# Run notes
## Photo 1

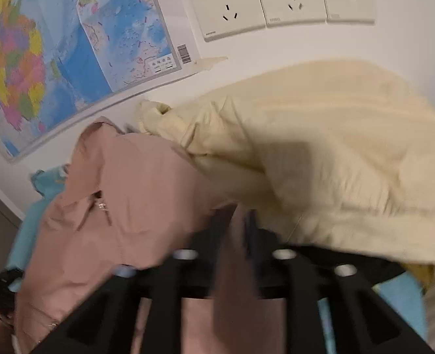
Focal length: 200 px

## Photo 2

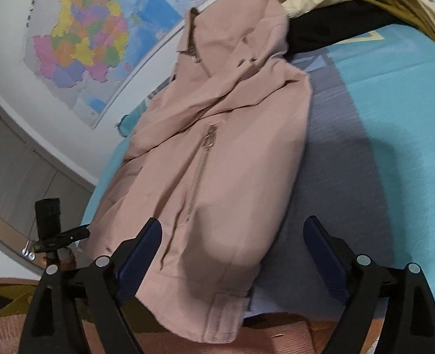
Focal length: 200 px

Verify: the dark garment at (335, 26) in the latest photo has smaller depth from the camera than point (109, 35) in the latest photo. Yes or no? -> yes
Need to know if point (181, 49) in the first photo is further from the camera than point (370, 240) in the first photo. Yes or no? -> yes
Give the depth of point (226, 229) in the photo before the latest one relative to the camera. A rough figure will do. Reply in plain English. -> The camera is separated from point (226, 229) in the photo before the latest one by 10 cm.
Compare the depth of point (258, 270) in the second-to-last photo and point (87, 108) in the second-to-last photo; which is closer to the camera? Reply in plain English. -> Of point (258, 270) in the second-to-last photo and point (87, 108) in the second-to-last photo, the shallower in depth is point (258, 270) in the second-to-last photo.
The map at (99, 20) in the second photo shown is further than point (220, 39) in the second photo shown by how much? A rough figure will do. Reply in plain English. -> Subtracting the depth of point (220, 39) in the second photo shown from that of the map at (99, 20) in the second photo shown gives 14 cm.
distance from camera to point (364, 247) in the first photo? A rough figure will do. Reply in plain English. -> The image puts point (364, 247) in the first photo at a depth of 12 cm.
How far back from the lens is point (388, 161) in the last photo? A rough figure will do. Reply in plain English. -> From where the picture was taken, point (388, 161) in the last photo is about 10 cm away.
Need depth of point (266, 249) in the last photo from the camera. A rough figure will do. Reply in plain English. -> From the lens, point (266, 249) in the last photo is about 13 cm away.
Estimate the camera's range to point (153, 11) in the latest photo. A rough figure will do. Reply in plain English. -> Point (153, 11) in the latest photo is at a depth of 40 cm.
